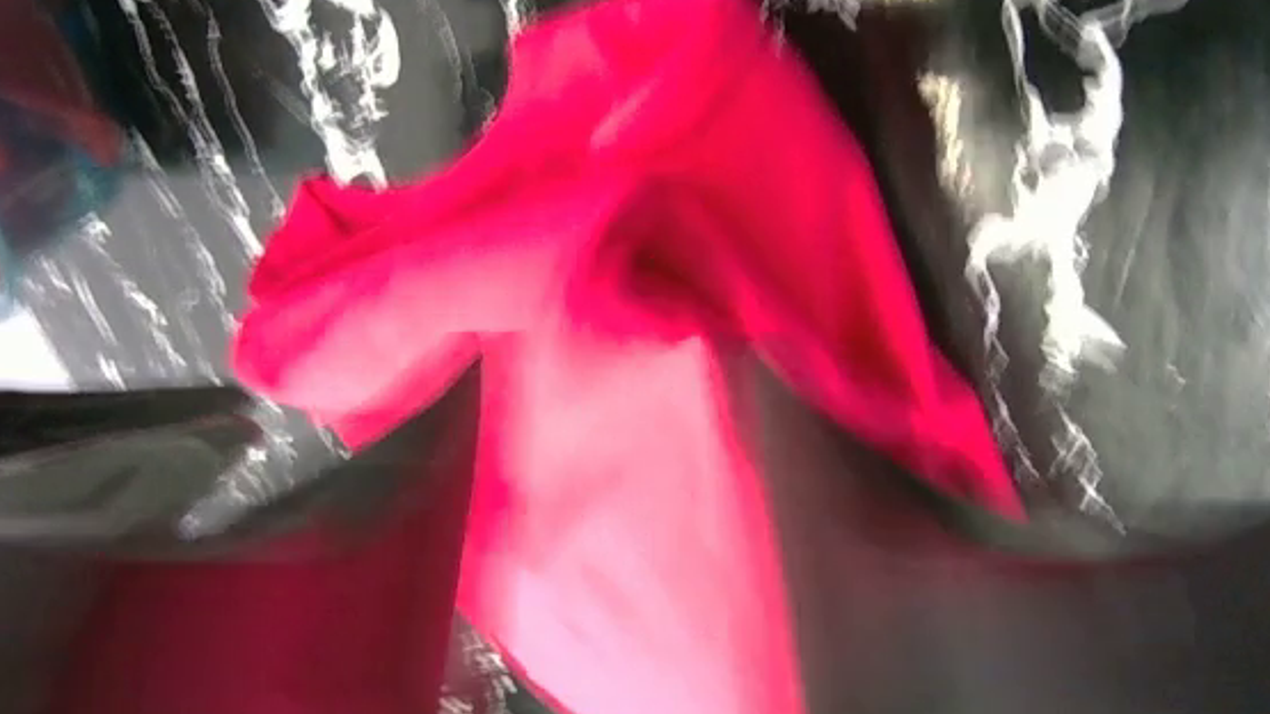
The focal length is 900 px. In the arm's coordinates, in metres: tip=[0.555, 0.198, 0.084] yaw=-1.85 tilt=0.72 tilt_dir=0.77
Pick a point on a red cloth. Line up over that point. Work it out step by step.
Red cloth: at (667, 200)
Spot straight below the gripper: (706, 275)
Gap right in the picture ≈ -0.011 m
Gap up in the picture ≈ 0.012 m
Picture right, in the arm's axes = (cos(yaw), sin(yaw)) = (cos(-1.85), sin(-1.85)) = (-0.276, -0.961)
Picture up, in the arm's axes = (-sin(yaw), cos(yaw)) = (0.961, -0.276)
Move = gap right × picture right + gap up × picture up = -0.011 × (-0.276, -0.961) + 0.012 × (0.961, -0.276) = (0.015, 0.007) m
Goal = tip + move = (0.555, 0.198) + (0.015, 0.007) = (0.570, 0.205) m
Length of the move = √(0.015² + 0.007²) = 0.017 m
Lined up before moving (within 0.02 m)? 0.017 < 0.02, so yes
